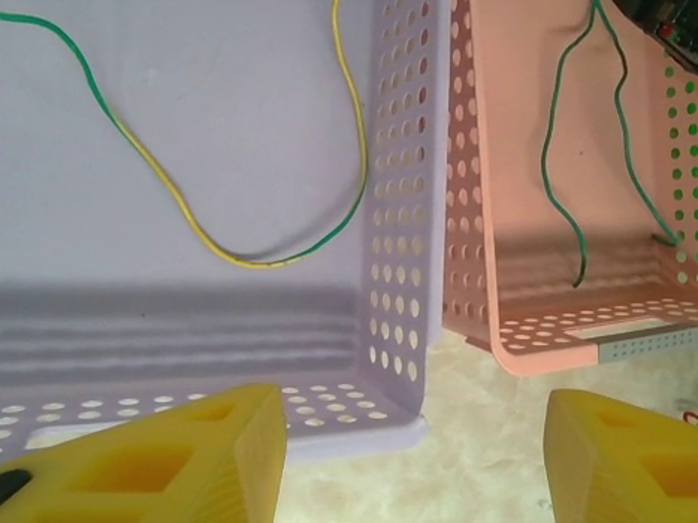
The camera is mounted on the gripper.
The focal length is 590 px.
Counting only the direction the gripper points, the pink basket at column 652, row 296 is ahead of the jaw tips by 0.277 meters.
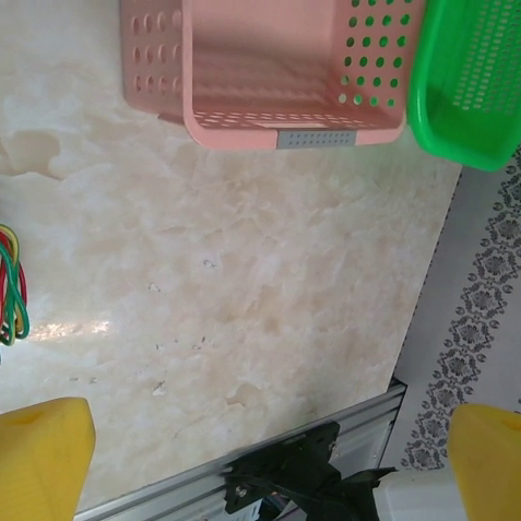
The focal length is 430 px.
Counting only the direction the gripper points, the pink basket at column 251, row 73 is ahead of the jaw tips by 0.286 meters.
